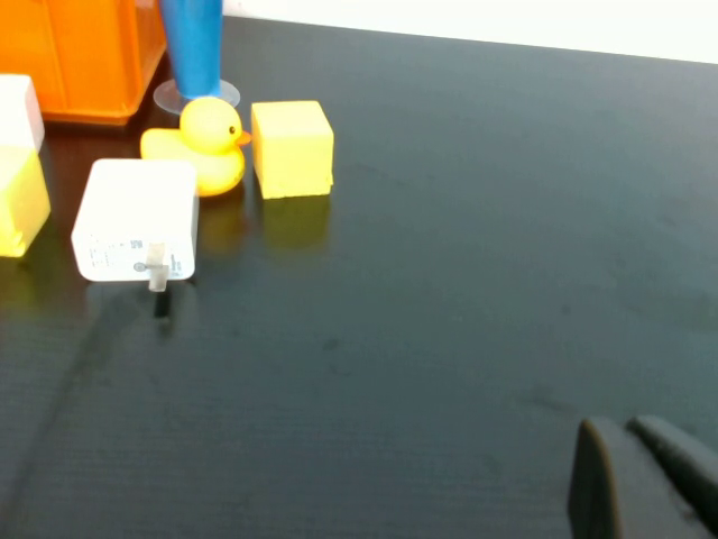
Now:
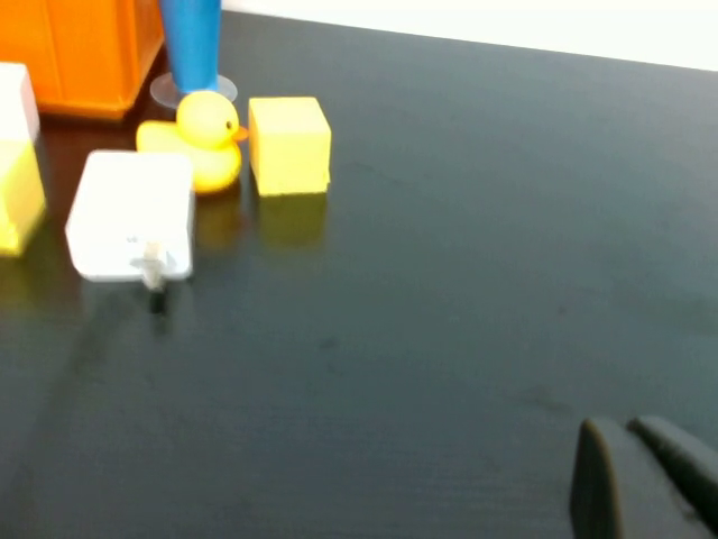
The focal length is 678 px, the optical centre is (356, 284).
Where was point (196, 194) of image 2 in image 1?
[200, 199]
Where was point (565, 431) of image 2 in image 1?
[569, 429]
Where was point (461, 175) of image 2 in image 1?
[464, 175]
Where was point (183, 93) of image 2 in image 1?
[186, 99]
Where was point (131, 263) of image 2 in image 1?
[136, 267]
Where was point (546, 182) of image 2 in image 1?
[550, 181]
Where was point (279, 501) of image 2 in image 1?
[283, 501]
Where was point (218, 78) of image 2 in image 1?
[220, 83]
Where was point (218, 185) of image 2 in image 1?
[221, 190]
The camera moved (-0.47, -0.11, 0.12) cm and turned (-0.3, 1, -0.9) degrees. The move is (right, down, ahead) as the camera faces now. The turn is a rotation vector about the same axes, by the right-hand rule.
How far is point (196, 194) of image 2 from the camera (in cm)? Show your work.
In image 1: (200, 199)
Lens distortion: small
With the camera's turn undone = (200, 199) rotated by (0.3, -1, 0.9) degrees = (189, 192)
Shift in x = 189 − 196 = -7 px, too small to triangulate
Depth ≈ 36.4 cm
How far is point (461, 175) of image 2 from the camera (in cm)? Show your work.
In image 1: (464, 175)
Lens distortion: small
With the camera's turn undone = (464, 175) rotated by (0.3, -1, 0.9) degrees = (454, 173)
Shift in x = 454 − 461 = -7 px, too small to triangulate
Depth ≈ 41.6 cm
